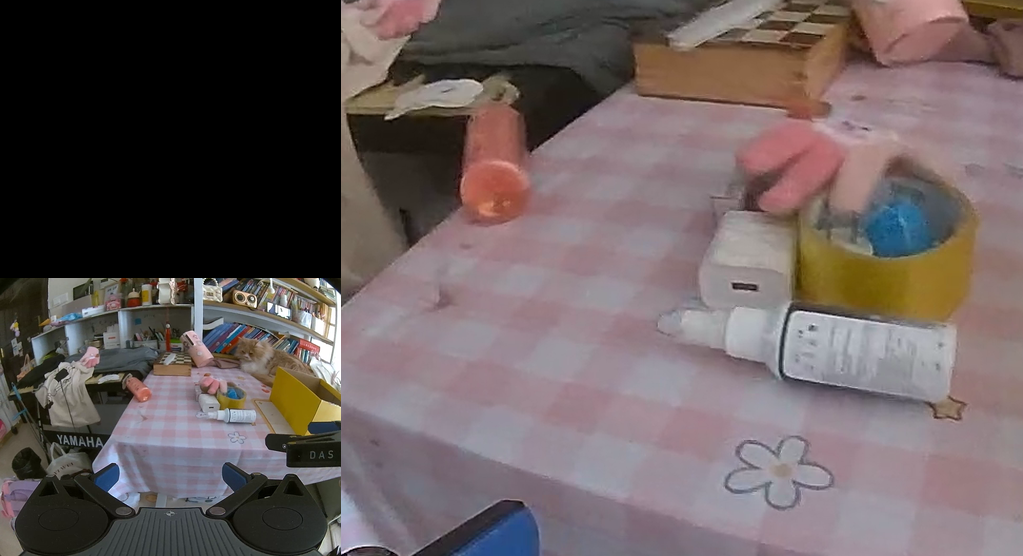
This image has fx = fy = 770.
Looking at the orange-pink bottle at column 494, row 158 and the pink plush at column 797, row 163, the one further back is the orange-pink bottle.
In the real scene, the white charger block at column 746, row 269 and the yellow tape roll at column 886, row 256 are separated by 6.7 cm, point to point.
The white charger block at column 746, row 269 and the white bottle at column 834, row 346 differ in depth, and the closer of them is the white bottle.
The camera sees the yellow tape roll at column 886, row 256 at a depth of 33.2 cm.
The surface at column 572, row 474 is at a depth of 29.9 cm.
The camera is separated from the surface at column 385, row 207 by 72.0 cm.
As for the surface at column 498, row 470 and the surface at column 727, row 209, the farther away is the surface at column 727, row 209.
